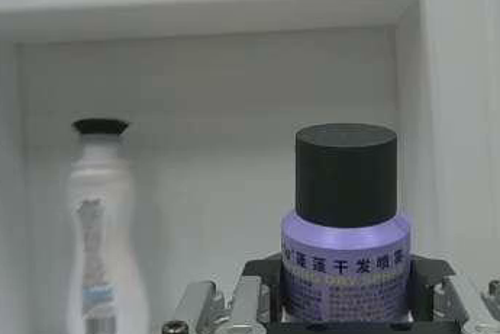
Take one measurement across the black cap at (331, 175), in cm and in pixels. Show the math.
Real span ≈ 3.2 cm
Edge pixels: (296, 175), (396, 175)
Span in the image = 396 - 296 = 100 px
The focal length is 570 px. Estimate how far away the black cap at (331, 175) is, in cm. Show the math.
Depth = focal length × real span / span in the image = 570 × 3.2 / 100 = 18.2 cm
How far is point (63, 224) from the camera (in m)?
0.399
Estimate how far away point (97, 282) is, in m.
0.343
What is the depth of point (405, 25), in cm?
37.1
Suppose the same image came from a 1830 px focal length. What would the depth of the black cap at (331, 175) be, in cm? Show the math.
Depth = focal length × real span / span in the image = 1830 × 3.2 / 100 = 58.6 cm
